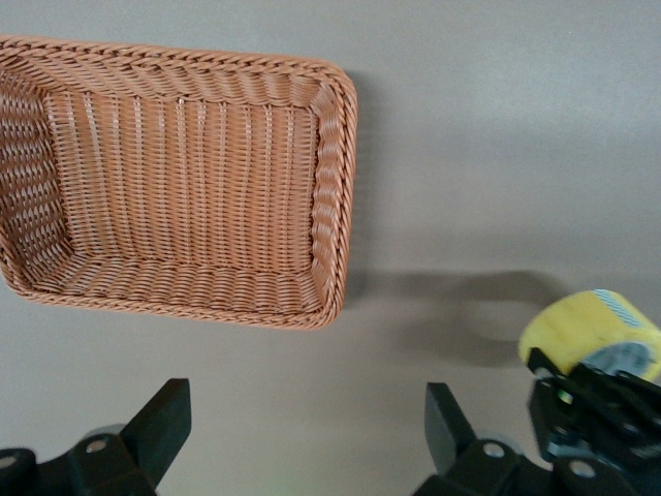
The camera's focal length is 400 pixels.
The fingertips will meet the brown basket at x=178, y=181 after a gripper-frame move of 0.152 m to the left, 0.114 m up and 0.263 m forward.
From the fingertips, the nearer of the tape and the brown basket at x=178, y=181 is the tape.
